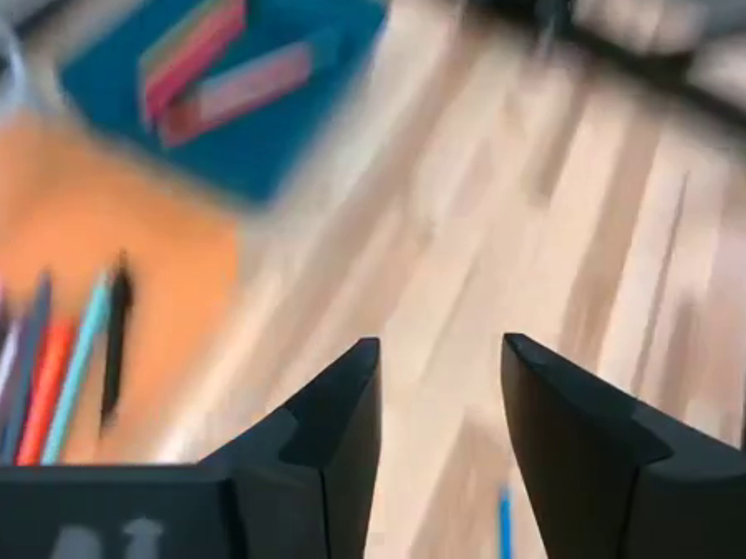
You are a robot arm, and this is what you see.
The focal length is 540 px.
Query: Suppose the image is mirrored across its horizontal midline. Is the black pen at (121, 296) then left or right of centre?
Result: left
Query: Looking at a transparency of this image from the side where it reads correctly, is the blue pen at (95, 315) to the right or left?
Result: left
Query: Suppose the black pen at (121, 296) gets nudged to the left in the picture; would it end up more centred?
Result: no
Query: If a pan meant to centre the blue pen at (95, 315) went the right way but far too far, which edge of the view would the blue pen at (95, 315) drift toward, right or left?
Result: right
